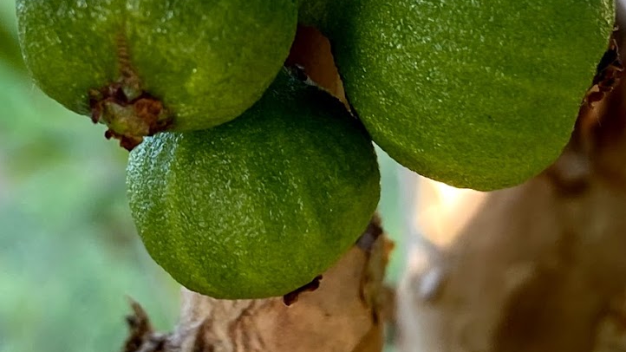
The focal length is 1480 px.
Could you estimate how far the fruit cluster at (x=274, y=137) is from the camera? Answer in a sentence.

The depth of the fruit cluster at (x=274, y=137) is 15.5 centimeters.

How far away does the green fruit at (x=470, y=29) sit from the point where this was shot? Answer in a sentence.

The z-distance from the camera to the green fruit at (x=470, y=29) is 15.1 centimeters.

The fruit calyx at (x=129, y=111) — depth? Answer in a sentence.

From the lens, the fruit calyx at (x=129, y=111) is about 14.7 centimeters away.

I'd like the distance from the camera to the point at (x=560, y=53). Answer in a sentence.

The distance from the camera to the point at (x=560, y=53) is 14.9 centimeters.

